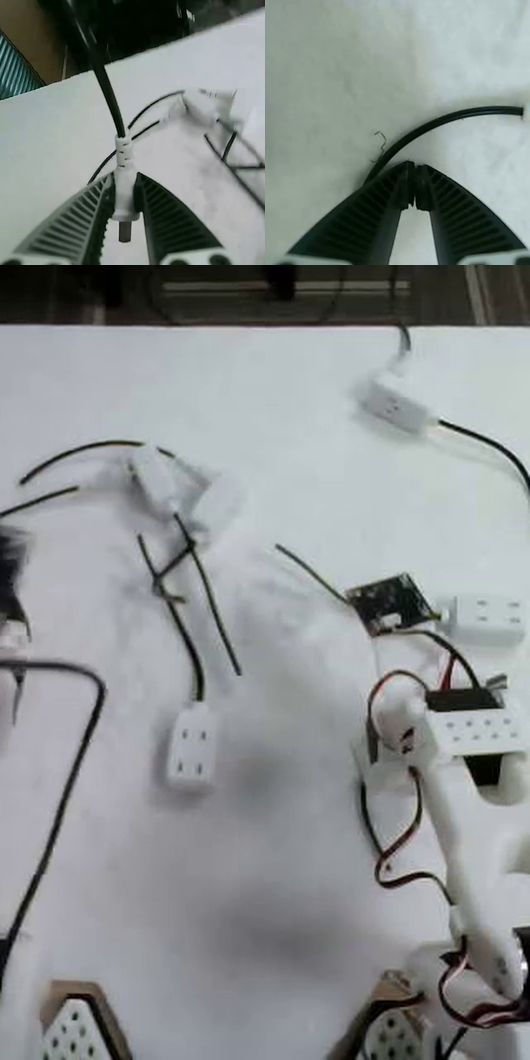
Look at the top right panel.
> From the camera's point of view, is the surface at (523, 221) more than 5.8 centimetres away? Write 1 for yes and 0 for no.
1
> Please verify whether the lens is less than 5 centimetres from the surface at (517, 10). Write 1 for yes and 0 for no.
0
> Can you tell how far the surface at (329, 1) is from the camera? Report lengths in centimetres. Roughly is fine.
Approx. 11 centimetres
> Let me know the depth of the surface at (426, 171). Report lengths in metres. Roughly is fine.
Approx. 0.12 metres
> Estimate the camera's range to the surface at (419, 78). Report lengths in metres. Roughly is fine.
Approx. 0.11 metres
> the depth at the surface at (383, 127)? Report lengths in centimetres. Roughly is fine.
Approx. 12 centimetres
